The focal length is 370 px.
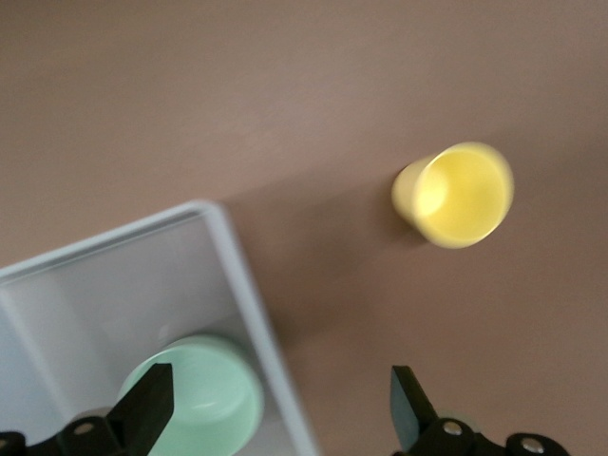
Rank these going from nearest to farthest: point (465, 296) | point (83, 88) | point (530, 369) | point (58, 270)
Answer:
point (83, 88), point (58, 270), point (465, 296), point (530, 369)

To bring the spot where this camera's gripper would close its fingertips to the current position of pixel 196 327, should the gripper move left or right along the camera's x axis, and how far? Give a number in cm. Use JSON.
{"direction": "left", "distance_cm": 9.9}

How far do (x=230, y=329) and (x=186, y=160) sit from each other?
0.169 meters

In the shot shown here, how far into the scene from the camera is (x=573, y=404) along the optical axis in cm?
42.8

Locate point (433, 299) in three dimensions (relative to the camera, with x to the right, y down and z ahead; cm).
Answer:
(13.3, 7.1, 38.4)

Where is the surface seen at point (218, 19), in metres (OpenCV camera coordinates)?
(-0.075, -0.182, 0.312)

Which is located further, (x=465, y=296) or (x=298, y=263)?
(x=465, y=296)

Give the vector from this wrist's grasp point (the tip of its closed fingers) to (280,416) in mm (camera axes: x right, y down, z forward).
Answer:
(-18, 135, 228)

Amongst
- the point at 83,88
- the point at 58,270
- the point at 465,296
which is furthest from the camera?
the point at 465,296

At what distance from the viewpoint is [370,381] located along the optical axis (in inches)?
15.59

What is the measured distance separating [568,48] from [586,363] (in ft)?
1.115

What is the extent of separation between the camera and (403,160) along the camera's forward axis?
0.352m

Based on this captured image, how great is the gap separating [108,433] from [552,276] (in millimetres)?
432

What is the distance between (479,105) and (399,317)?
8.80 inches

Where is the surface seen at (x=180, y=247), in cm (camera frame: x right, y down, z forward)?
(-11.9, 1.4, 34.6)

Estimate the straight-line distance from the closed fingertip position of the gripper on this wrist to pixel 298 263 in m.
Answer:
0.200

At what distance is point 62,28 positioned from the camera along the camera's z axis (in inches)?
11.90

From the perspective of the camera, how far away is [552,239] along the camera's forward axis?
384 mm

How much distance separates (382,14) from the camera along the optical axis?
1.063ft

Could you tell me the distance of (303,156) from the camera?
342 millimetres

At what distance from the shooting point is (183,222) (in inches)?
13.47

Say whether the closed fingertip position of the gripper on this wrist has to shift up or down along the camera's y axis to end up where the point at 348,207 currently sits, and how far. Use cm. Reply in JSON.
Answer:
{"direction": "up", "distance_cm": 8.6}

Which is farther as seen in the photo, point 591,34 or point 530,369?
point 530,369

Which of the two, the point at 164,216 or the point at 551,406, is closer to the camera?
the point at 164,216

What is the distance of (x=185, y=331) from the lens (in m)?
0.363

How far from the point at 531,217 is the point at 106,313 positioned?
1.426 ft

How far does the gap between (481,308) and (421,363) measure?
87 millimetres
